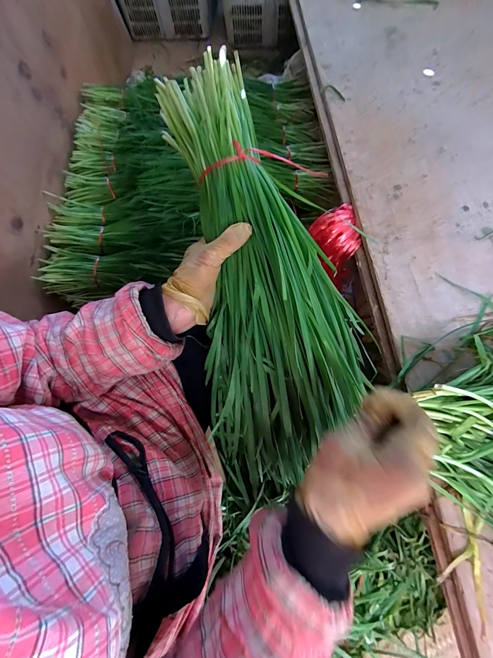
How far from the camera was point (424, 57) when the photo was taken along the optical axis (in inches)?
23.95

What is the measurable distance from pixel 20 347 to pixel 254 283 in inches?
9.26

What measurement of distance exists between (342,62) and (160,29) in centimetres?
115.5

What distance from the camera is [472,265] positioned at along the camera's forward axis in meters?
0.429

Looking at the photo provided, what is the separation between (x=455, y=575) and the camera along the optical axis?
30.7 centimetres

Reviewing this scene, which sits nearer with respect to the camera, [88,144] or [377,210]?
[377,210]

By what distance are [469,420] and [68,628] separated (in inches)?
15.01

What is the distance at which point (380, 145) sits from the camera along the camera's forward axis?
522 millimetres

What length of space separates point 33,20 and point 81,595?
1208 millimetres

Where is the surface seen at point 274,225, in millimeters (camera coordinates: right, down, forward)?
(30, -111, 291)

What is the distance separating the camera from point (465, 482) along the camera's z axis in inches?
12.10

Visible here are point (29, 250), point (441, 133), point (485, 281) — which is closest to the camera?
point (485, 281)

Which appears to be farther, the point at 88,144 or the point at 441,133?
the point at 88,144

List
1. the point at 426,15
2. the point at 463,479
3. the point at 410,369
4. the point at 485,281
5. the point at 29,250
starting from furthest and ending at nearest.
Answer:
the point at 426,15, the point at 29,250, the point at 485,281, the point at 410,369, the point at 463,479

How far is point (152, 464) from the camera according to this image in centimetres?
31.7

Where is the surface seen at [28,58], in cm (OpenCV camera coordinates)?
(-58.1, -72.0, 72.2)

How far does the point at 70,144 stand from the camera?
745 mm

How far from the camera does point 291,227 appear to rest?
0.978 feet

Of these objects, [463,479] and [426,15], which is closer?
[463,479]

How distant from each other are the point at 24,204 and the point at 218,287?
0.595 metres

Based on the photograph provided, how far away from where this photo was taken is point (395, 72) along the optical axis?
1.974ft

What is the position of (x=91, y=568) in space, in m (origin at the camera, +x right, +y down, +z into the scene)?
(-0.106, 0.162, 0.184)

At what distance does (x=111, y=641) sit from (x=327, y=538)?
0.144m
